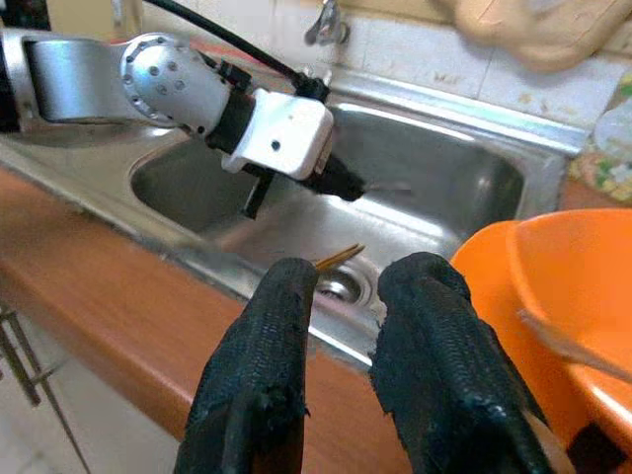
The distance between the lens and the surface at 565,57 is 47 centimeters.
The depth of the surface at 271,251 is 54 centimeters.
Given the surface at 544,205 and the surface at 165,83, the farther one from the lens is the surface at 544,205.
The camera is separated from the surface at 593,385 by 13 centimeters.
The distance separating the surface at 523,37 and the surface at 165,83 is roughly 45 centimeters.
